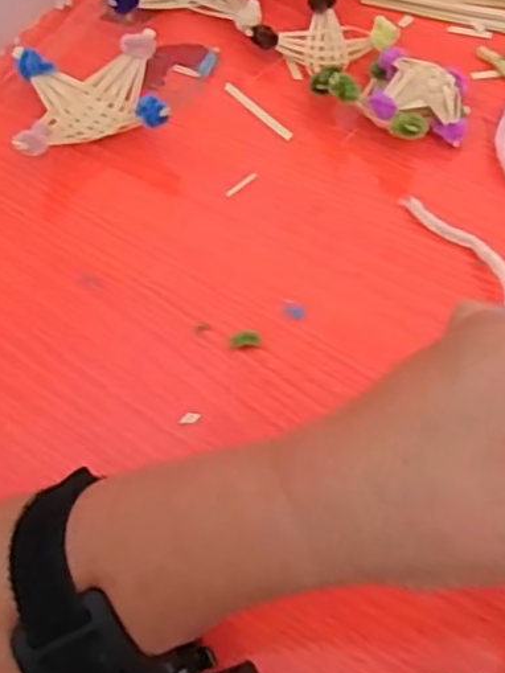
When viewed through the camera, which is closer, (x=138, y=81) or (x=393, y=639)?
(x=393, y=639)

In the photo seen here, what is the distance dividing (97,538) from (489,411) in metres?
0.124

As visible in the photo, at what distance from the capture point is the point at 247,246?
400mm

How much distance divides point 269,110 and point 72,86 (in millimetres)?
120

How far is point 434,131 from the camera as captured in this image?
0.420 m

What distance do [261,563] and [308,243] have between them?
0.213 m

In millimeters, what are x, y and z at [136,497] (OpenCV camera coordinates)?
(-37, 50, 240)

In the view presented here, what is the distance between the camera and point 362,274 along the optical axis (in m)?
0.393

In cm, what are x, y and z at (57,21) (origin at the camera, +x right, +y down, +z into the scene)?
(-12.8, -20.7, 47.4)

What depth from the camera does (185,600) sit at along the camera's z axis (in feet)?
0.746

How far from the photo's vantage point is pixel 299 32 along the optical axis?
0.461 meters

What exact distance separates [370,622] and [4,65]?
37.4 centimetres

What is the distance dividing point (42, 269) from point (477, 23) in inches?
12.30

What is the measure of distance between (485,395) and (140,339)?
7.95 inches

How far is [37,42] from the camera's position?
1.518 ft

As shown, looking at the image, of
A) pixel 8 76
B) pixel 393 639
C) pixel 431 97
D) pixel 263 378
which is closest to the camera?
pixel 393 639

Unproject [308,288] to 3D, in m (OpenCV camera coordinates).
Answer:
(0.029, -0.025, 0.389)

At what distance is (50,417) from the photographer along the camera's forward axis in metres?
0.359

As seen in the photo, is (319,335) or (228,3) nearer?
(319,335)

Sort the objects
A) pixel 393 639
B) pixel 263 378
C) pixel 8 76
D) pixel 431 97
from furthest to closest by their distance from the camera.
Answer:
pixel 8 76 > pixel 431 97 > pixel 263 378 > pixel 393 639

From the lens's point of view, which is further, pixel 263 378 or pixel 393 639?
pixel 263 378

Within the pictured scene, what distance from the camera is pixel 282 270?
15.47 inches

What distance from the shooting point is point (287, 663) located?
30.9cm
